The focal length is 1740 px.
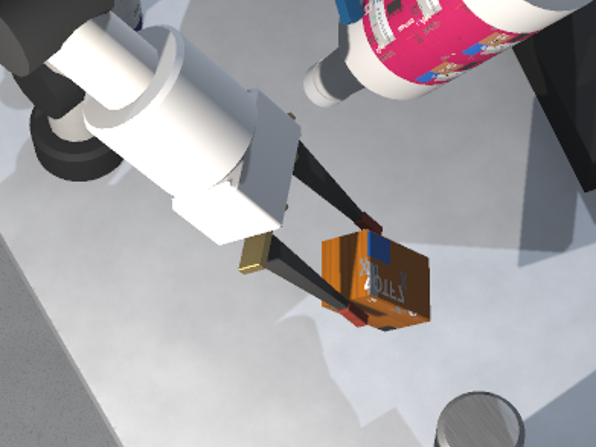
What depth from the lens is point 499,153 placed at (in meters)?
1.290

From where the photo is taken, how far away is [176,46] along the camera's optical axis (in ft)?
2.997

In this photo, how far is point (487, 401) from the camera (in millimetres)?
1041

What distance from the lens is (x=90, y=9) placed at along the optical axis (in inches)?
34.50

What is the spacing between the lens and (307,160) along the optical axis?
102.5 centimetres

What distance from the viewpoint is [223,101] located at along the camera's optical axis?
0.927 m

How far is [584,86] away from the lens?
126.7 cm

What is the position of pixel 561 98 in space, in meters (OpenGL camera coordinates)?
(0.192, 0.091, -1.261)

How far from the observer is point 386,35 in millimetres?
968

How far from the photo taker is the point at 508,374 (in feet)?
3.931

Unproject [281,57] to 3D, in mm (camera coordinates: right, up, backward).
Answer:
(-13, 127, -1335)
